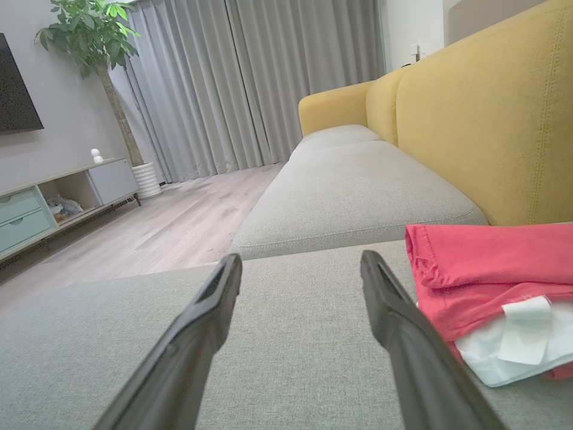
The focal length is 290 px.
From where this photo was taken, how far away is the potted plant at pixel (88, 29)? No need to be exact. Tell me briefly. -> Measured from the camera, the potted plant at pixel (88, 29) is 2.71 m away.
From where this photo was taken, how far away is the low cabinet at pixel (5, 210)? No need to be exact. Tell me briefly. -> Measured from the camera, the low cabinet at pixel (5, 210) is 1.80 m away.
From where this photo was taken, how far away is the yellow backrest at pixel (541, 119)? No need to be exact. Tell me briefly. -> Measured from the camera, the yellow backrest at pixel (541, 119) is 0.45 m away.
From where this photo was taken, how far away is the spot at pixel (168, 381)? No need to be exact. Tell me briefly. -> Measured from the camera, the spot at pixel (168, 381) is 0.06 m away.
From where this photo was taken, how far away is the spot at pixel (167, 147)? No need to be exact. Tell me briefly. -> Measured from the camera, the spot at pixel (167, 147) is 3.90 m away.
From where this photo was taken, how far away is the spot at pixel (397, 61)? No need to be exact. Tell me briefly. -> Measured from the camera, the spot at pixel (397, 61) is 2.62 m away.
